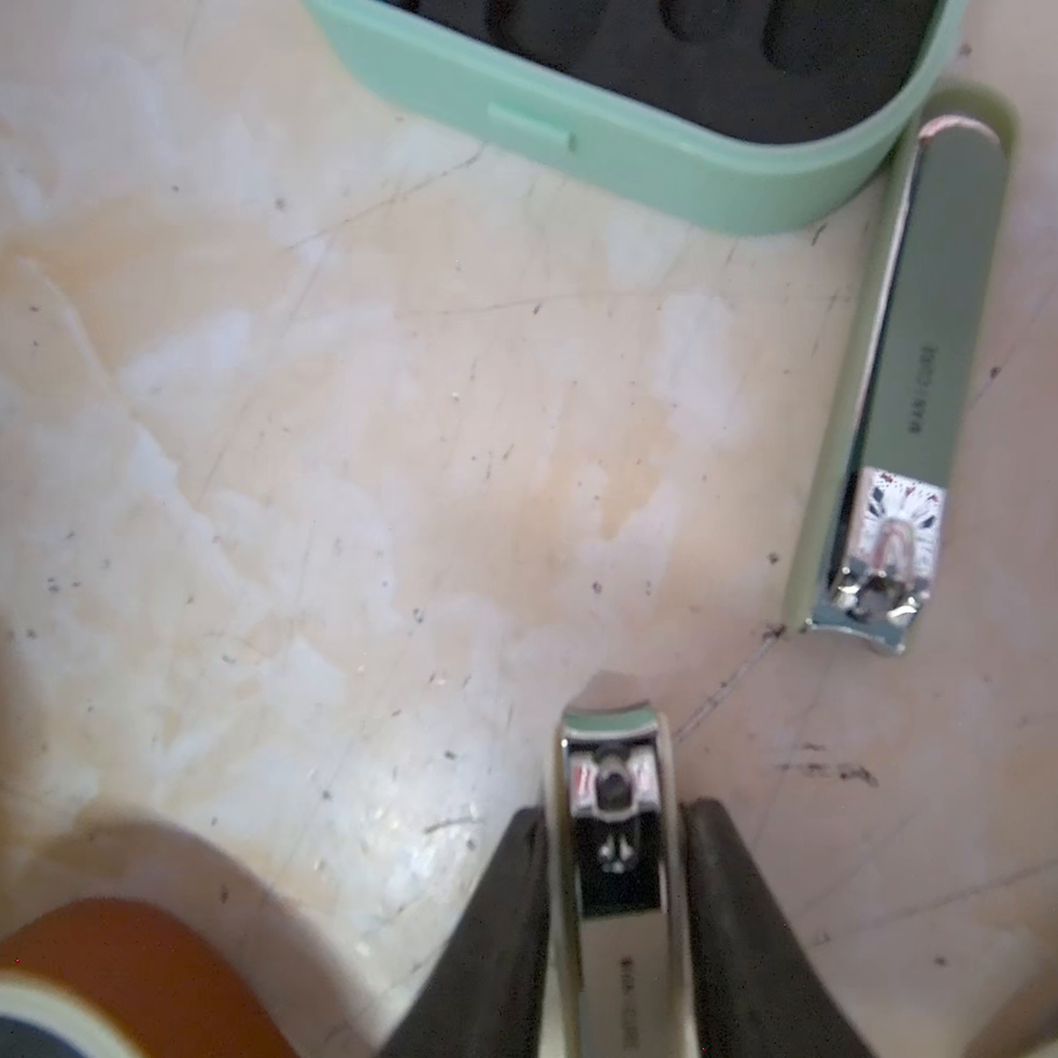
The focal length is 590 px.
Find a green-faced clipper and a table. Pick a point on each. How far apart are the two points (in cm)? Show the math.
Green-faced clipper: pixel (905, 367), depth: about 8.8 cm
Table: pixel (310, 412), depth: about 10.2 cm
Difference in the image plane: about 9.5 cm
Depth difference = 10.2 - 8.8 = 1.4 cm
Distance = sqrt(difference in the image plane^2 + depth difference^2) = sqrt(9.5^2 + 1.4^2) = 9.6 cm
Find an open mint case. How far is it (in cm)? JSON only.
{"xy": [641, 137], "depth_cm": 8.6}
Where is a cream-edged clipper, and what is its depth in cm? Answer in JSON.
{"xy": [617, 881], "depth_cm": 8.4}
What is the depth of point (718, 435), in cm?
10.0
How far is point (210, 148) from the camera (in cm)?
10.5
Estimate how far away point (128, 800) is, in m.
0.10
